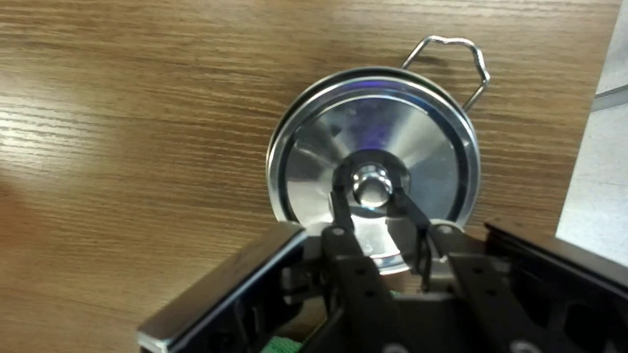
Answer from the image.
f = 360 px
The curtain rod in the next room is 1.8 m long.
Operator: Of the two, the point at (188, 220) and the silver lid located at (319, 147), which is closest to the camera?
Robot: Closer: the silver lid located at (319, 147)
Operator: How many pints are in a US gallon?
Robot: 8 pints
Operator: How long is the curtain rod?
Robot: 1.8 m
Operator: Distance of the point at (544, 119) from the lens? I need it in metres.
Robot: Depth: 0.196 m.
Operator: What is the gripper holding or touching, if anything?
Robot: The knob of the metal lid
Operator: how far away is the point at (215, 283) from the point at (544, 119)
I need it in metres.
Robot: roughly 0.190 m
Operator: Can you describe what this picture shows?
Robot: A black robotic gripper is reaching over the round knob of a shiny metal lid on a pot with a wire handle, which sits on a wooden surface.
